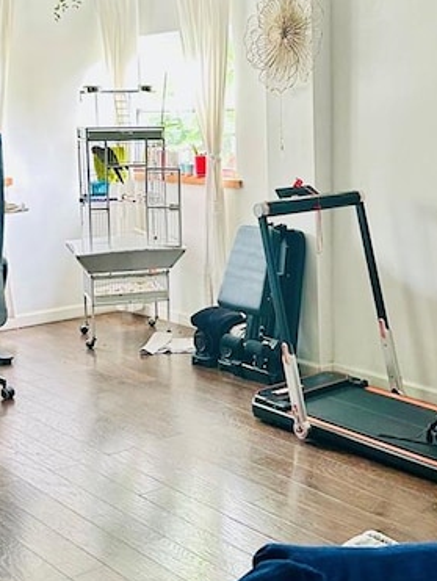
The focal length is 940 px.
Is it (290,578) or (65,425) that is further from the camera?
(65,425)

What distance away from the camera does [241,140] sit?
19.0 feet

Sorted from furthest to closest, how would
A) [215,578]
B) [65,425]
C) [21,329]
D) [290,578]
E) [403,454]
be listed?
[21,329] > [65,425] > [403,454] > [215,578] > [290,578]

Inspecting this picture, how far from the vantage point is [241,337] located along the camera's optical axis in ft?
17.0

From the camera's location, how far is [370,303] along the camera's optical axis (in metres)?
4.80

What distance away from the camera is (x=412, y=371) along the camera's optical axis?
182 inches

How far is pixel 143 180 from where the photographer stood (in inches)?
257

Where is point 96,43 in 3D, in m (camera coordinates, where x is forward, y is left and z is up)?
(6.55, 0.86, 1.75)

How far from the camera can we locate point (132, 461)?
13.2 feet

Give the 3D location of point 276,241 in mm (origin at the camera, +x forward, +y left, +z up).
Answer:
(4997, -311, 262)

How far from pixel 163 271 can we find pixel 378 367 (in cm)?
175

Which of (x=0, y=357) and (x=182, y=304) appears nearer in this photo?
(x=0, y=357)

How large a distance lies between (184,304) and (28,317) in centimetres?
107

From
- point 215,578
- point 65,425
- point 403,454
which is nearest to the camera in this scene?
point 215,578

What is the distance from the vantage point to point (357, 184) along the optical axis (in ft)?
15.6

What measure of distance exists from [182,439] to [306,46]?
2.05 m

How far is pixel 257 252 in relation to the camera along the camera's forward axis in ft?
17.4

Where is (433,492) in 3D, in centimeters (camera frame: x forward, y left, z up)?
(356, -81, -76)

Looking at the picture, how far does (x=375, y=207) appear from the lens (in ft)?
15.3

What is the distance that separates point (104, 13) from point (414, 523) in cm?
444

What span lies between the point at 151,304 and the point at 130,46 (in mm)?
1820

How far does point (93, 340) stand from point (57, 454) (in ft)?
5.97
